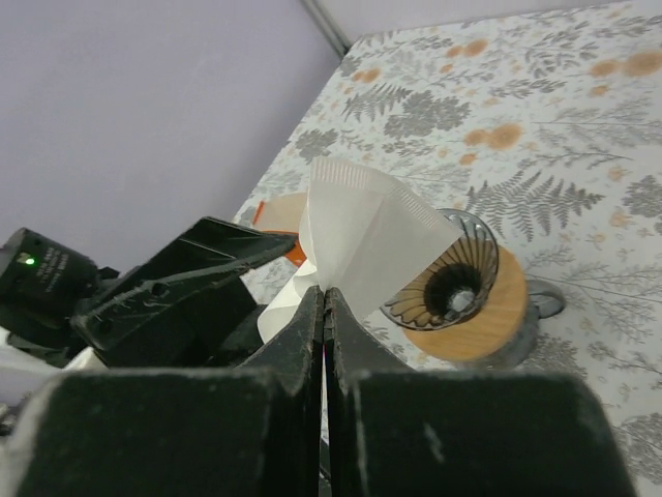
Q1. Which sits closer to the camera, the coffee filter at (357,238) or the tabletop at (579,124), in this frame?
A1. the coffee filter

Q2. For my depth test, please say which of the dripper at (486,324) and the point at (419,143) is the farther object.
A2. the point at (419,143)

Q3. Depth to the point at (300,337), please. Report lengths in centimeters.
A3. 9.7 centimeters

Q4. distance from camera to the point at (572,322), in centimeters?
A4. 39.9 centimeters

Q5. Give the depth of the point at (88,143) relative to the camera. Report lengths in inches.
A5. 27.9 inches

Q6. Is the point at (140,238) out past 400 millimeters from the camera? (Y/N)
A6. Y

